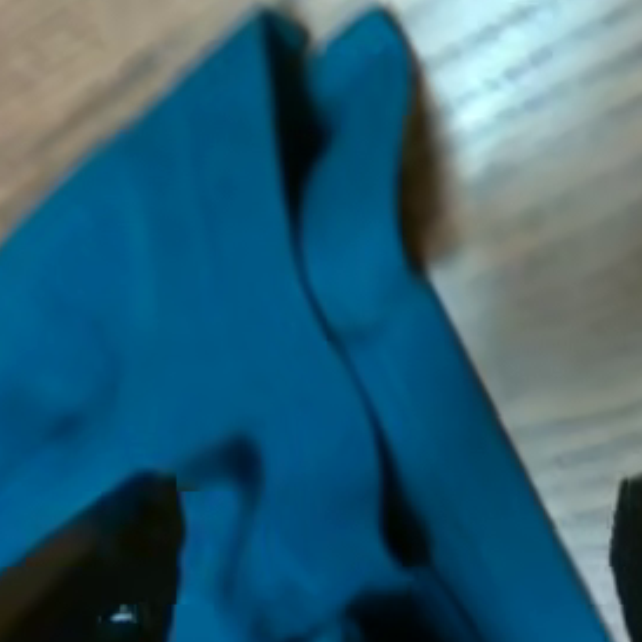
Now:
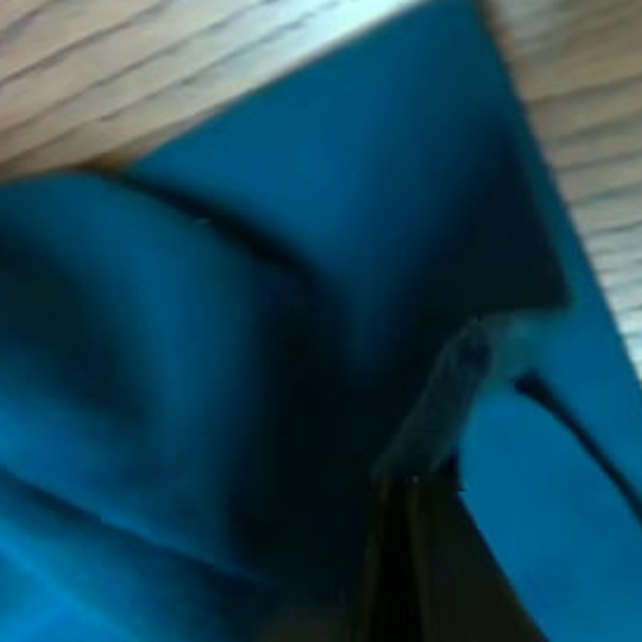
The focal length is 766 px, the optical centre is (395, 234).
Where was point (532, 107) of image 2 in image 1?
[513, 435]
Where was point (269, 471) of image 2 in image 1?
out of view
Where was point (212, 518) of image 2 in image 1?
out of view
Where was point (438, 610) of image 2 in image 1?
on the gripper
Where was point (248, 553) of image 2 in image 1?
out of view
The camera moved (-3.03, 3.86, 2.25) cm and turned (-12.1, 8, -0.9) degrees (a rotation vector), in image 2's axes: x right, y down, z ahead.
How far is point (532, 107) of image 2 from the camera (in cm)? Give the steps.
Match in image 1: (513, 435)
Lens distortion: small
Without the rotation = (513, 435) rotated by (12.1, -8, 0.9) degrees = (401, 268)
Shift in y = 268 - 107 = 161 px
Pixels from centre = 268 - 234 = 34 px
Depth = (focal length * move down - pixels from centre * move ahead) / shift = (766 * 3.86 - 34 * 2.25) / 161 = (2956.76 - 76.5) / 161 = 2880.26 / 161 = 17.9 cm
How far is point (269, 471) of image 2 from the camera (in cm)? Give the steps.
Match in image 1: out of view, so can't triangulate
Estimated depth: about 21.5 cm
